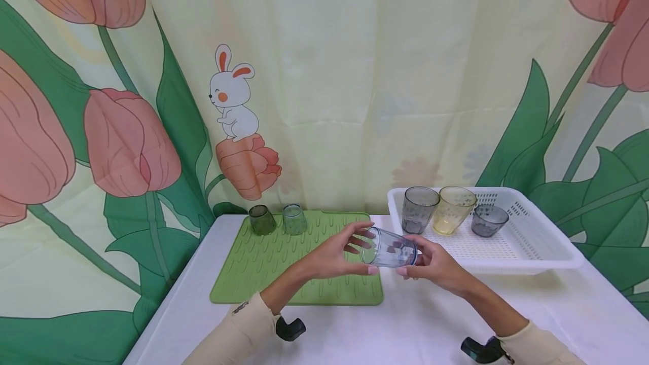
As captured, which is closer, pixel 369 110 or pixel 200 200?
pixel 369 110

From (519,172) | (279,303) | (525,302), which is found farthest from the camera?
(519,172)

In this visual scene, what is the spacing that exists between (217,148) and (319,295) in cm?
49.8

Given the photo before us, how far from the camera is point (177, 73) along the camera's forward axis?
582 mm

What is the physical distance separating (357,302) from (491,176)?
1.804 ft

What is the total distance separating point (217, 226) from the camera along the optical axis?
0.764 meters

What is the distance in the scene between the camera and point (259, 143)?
696 mm

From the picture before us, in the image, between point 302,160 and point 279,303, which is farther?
point 302,160

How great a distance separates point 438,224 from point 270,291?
1.595ft

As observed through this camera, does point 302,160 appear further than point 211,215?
No

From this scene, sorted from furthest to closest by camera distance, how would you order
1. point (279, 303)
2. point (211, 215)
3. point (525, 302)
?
point (211, 215) > point (525, 302) > point (279, 303)

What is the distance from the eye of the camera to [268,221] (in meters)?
0.715

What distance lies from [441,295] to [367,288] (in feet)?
0.527

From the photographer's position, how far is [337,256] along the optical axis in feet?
1.300

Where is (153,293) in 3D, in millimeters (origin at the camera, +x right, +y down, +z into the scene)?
(-397, 290, 561)

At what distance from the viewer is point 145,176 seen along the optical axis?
0.580 meters

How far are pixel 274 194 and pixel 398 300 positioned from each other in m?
0.505

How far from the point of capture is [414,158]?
697 mm

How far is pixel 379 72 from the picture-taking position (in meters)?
0.540

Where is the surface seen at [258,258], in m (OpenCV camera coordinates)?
(-0.171, 0.226, 0.640)

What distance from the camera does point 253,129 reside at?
665 millimetres

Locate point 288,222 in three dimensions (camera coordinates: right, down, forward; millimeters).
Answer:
(-102, 137, 728)

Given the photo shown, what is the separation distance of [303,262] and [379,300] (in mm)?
244
